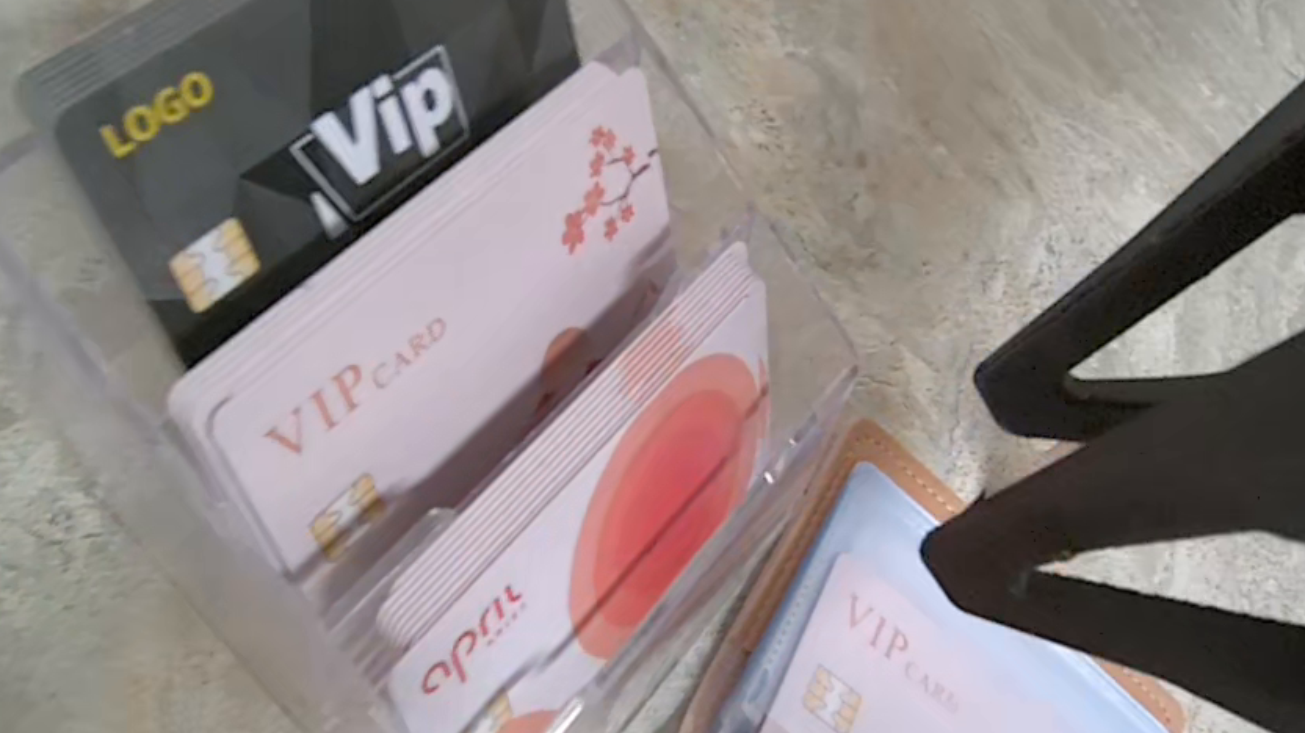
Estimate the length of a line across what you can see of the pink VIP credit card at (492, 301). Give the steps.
Physical size ≈ 8.5 cm
Opposite edges: (235, 499), (661, 172)
Apparent size = sqrt((661 - 235)^2 + (499 - 172)^2) = 537 px
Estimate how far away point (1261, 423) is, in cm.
11.9
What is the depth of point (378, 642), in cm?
14.3
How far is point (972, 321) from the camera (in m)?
0.256
